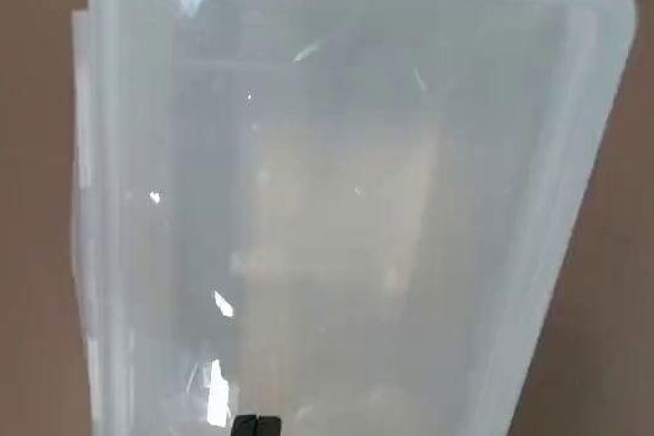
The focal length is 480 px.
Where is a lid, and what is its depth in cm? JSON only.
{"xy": [336, 173], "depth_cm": 25.0}
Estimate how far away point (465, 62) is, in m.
0.235
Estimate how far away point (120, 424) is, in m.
0.298
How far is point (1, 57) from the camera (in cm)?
24.6
